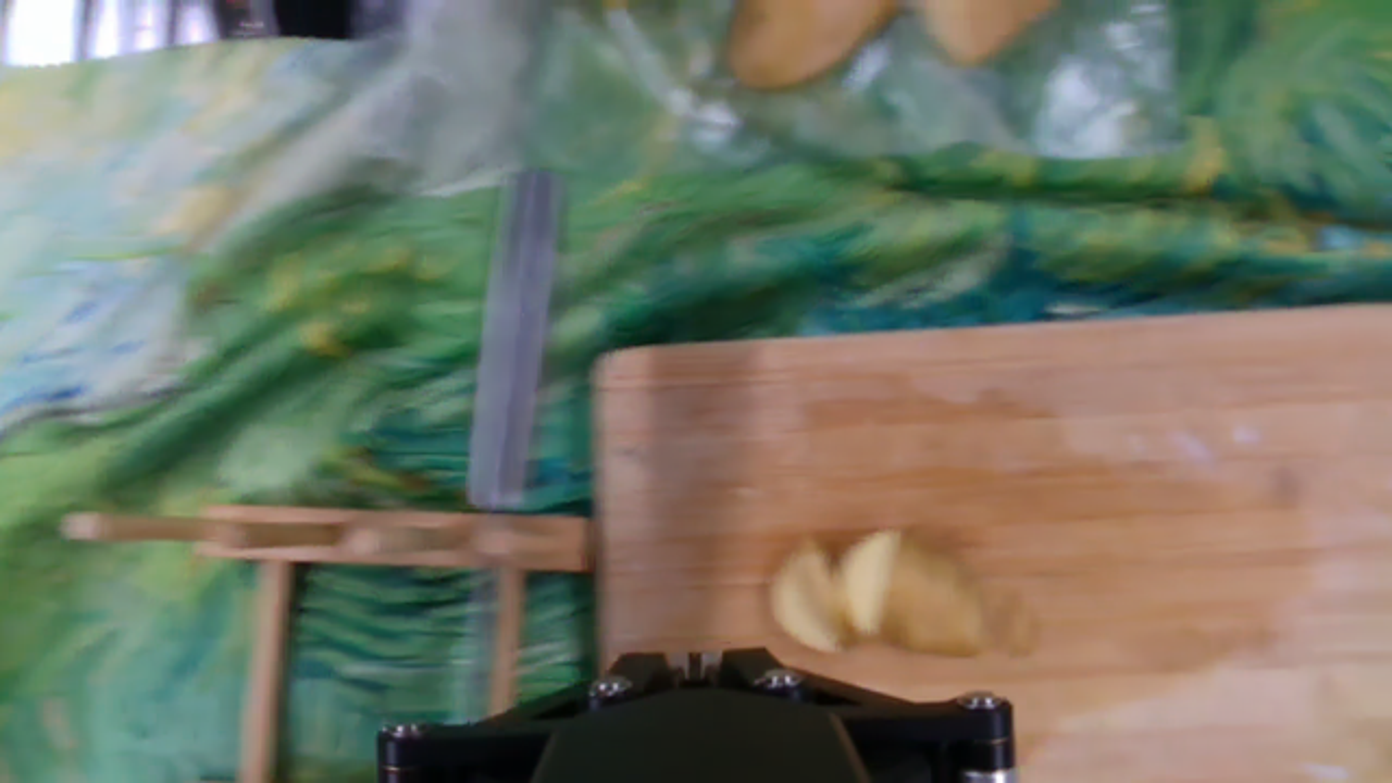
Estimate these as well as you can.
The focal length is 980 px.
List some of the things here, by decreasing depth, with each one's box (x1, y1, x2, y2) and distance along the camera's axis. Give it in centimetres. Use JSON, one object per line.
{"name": "clear plastic bag", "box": [376, 0, 544, 191], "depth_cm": 42.7}
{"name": "gray metal strip", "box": [468, 172, 561, 511], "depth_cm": 42.1}
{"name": "clear plastic bag", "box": [535, 0, 1181, 167], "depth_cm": 41.8}
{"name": "wooden rack", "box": [63, 507, 592, 783], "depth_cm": 38.5}
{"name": "sliced ginger piece", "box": [770, 542, 850, 652], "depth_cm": 37.4}
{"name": "wooden cutting board", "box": [596, 307, 1392, 783], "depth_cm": 36.8}

